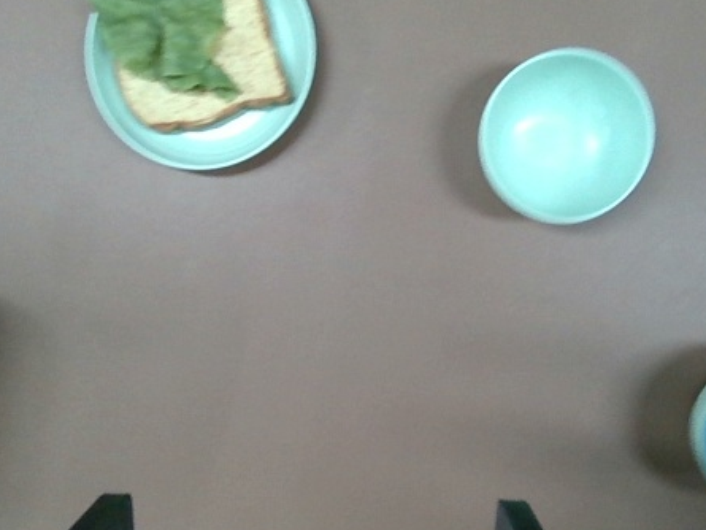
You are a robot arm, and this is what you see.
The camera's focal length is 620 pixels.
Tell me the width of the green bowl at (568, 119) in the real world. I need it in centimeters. 13.6
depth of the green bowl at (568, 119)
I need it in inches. 20.6
